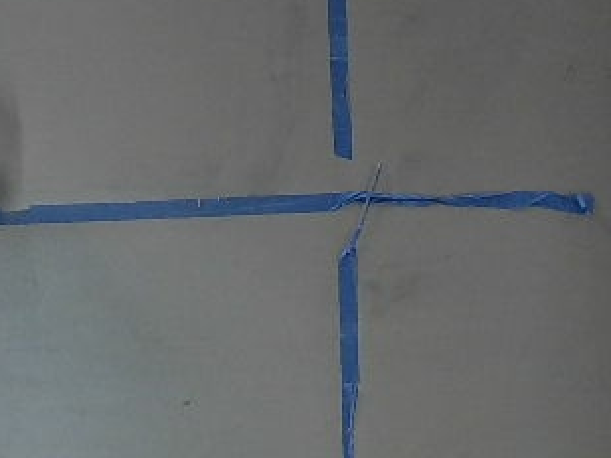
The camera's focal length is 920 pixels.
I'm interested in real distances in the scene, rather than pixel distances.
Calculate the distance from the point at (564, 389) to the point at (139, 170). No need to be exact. About 27 centimetres
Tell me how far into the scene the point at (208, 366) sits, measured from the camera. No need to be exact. About 51 centimetres
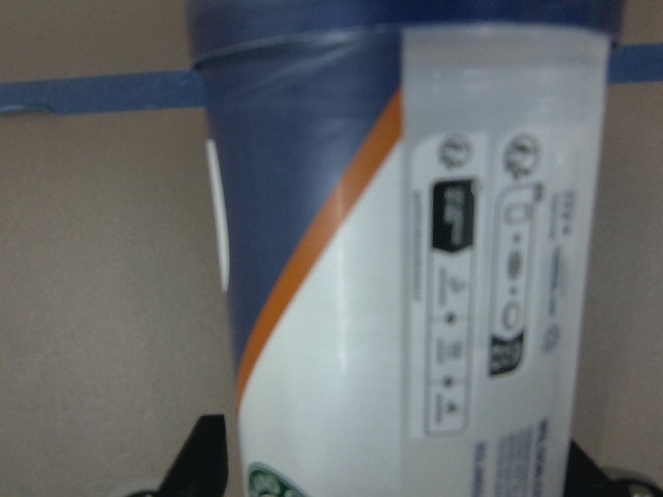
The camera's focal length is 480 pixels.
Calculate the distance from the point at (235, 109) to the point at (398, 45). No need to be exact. About 3 centimetres
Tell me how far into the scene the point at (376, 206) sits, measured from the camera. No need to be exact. About 7 centimetres
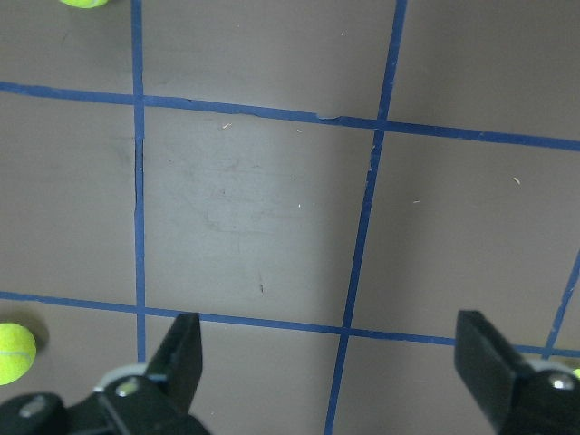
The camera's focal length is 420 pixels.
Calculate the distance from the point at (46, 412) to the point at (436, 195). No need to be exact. About 41 centimetres
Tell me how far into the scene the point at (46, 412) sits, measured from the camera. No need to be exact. About 9 centimetres
